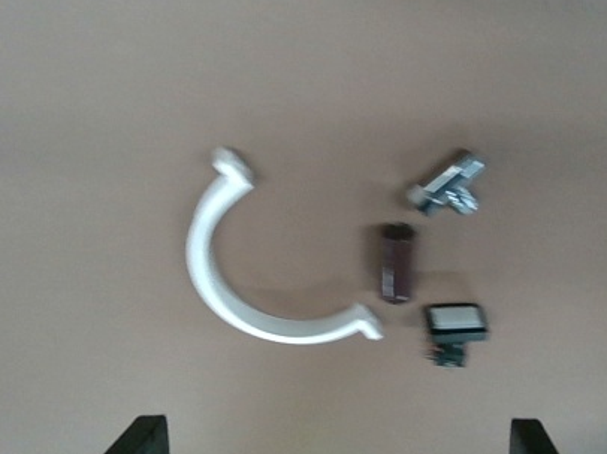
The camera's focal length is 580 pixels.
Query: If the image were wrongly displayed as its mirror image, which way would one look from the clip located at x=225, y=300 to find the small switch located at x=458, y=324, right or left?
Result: Left
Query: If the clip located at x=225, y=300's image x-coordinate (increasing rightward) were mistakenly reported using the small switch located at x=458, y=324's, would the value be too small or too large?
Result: Too large
